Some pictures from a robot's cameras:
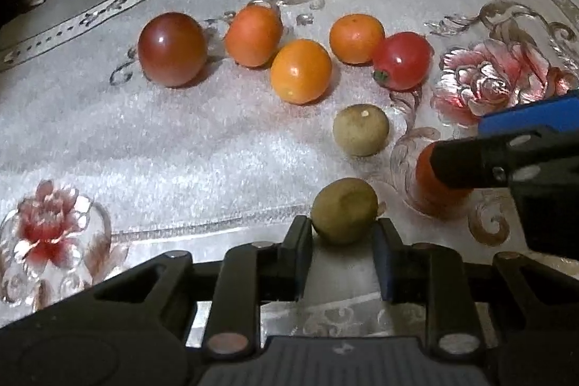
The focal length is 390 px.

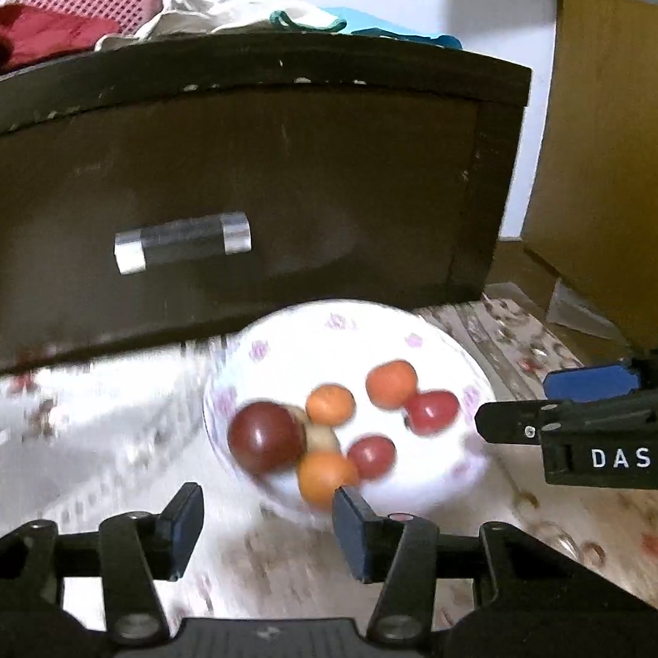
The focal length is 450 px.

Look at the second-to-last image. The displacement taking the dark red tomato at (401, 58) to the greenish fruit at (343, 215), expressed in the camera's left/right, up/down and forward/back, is 3.0 centimetres left, 7.0 centimetres down and 4.8 centimetres back.
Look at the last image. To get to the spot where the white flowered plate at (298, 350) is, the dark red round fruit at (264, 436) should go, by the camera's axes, 2.3 centimetres right, 5.1 centimetres up and 9.2 centimetres forward.
